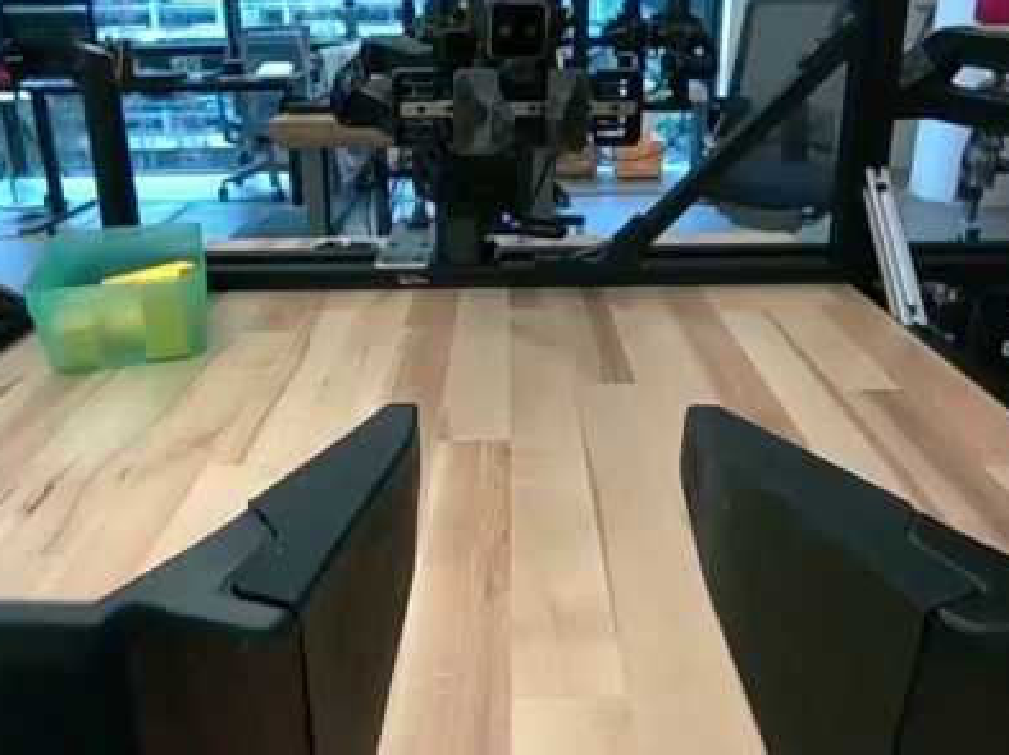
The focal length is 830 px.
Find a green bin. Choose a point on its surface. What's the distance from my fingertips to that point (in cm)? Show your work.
Where the fingertips would meet: at (558, 447), depth ≈ 11.0 cm
Green bin: at (121, 295), depth ≈ 55.2 cm
Ahead = object depth − fingertip depth = 55.2 − 11.0 = 44.2 cm
Right of the fingertips ≈ -25.0 cm
Down from the fingertips ≈ -2.3 cm
Total distance = √(ahead² + right² + down²) = √(44.2² + (-25.0)² + (-2.3)²) = 50.8 cm
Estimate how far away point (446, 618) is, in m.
0.32
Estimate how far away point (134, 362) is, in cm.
56.8
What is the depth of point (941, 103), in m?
0.64
